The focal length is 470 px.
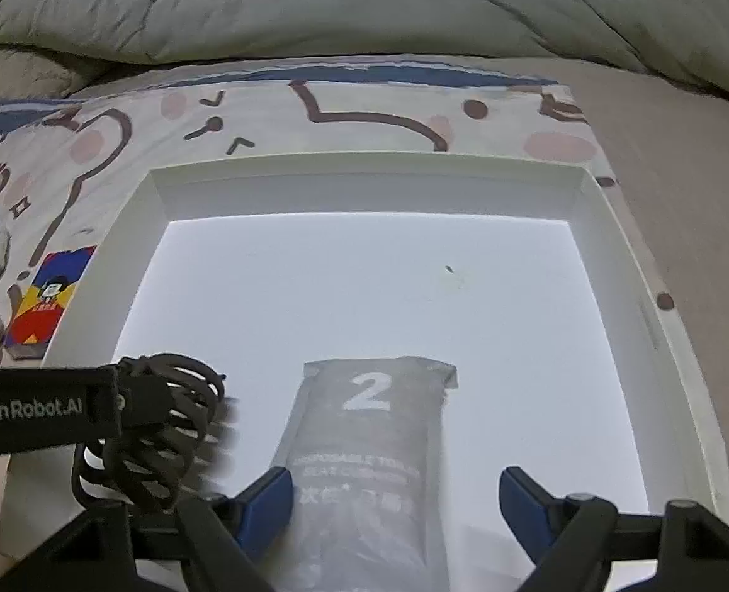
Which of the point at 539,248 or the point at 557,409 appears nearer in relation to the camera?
the point at 557,409

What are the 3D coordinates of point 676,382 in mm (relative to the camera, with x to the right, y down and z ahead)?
(150, 38, 187)

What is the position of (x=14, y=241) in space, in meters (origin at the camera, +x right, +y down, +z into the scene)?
(-0.335, -0.064, 0.357)

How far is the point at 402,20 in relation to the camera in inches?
21.50

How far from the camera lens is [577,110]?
40.6 centimetres

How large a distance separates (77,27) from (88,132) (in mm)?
274

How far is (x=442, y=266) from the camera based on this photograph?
0.299 metres

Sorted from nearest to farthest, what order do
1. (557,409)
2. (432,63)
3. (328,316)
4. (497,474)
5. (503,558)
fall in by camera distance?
(503,558) < (497,474) < (557,409) < (328,316) < (432,63)

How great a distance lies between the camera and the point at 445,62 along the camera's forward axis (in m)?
0.523

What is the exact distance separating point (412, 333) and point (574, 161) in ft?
0.740

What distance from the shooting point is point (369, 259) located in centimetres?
30.4

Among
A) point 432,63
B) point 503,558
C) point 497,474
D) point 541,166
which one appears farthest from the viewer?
point 432,63

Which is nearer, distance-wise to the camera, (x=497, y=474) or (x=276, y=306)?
(x=497, y=474)

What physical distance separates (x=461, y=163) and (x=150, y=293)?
0.749ft

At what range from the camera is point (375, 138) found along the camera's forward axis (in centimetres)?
40.3

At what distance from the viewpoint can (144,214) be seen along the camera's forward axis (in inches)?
12.20

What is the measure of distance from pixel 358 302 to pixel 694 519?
0.753 feet

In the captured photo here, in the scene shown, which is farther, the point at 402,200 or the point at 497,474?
the point at 402,200

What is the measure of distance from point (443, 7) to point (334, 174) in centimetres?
39.9

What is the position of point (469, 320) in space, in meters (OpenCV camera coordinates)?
(0.061, 0.014, 0.271)

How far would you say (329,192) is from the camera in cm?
32.7

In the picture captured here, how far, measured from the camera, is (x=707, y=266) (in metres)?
0.319

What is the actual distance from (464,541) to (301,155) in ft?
0.841
